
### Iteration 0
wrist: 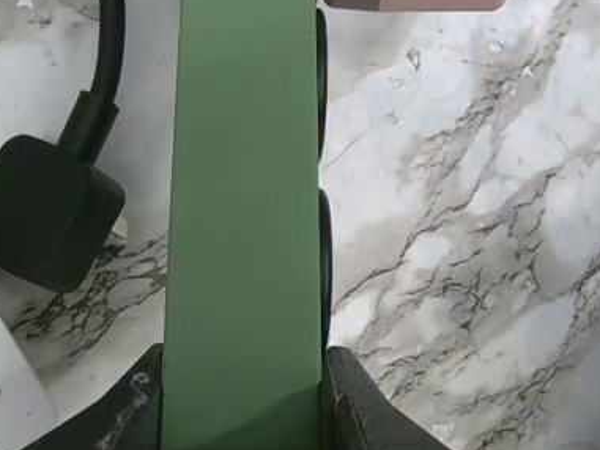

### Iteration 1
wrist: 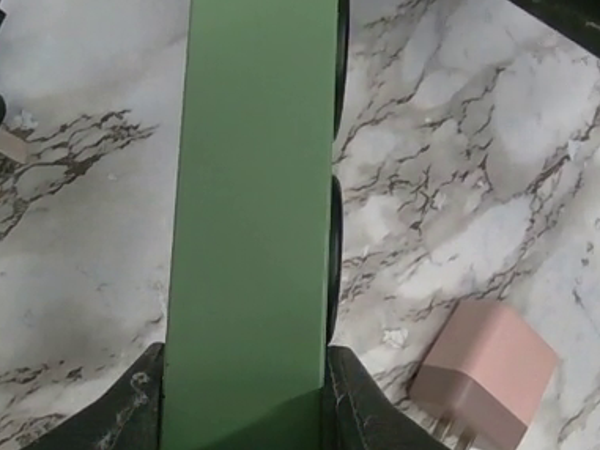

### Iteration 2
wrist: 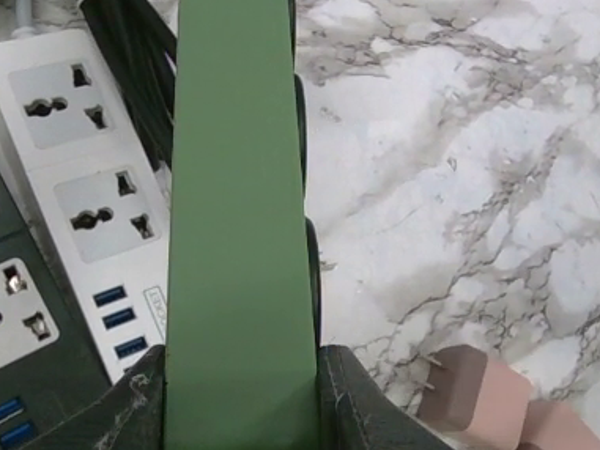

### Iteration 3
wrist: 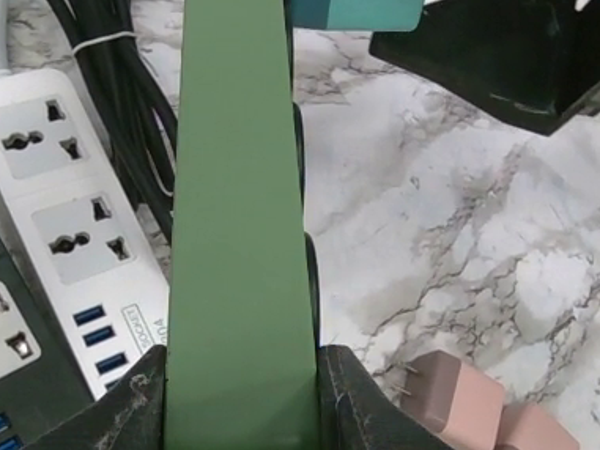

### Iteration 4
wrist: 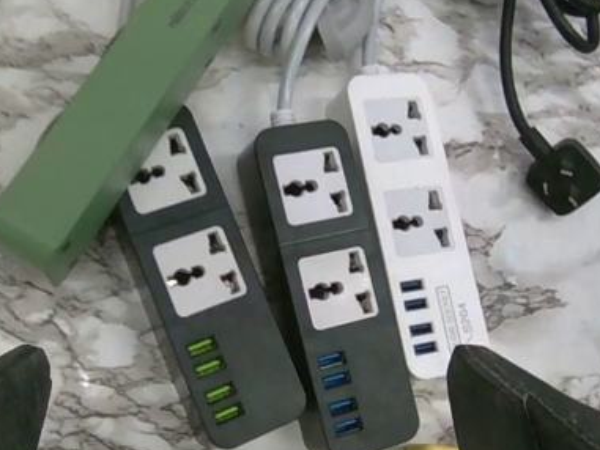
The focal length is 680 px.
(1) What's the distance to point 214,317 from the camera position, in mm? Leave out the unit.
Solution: 299
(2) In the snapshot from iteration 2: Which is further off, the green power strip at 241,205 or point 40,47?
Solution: point 40,47
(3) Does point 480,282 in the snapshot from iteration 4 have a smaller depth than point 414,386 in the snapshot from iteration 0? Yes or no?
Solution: no
